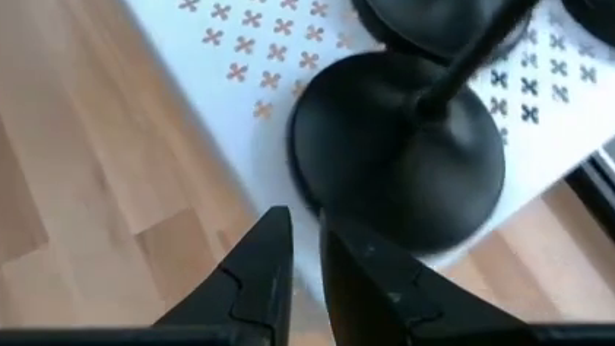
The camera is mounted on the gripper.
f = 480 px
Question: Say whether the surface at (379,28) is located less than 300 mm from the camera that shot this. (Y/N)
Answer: Y.

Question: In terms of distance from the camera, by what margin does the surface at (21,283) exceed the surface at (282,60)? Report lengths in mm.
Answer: 100 mm.

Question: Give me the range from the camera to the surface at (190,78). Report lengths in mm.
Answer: 152 mm.

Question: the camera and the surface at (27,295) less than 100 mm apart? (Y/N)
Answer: N.

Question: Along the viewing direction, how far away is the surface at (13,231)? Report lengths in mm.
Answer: 268 mm.

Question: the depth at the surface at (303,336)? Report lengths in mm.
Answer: 283 mm.

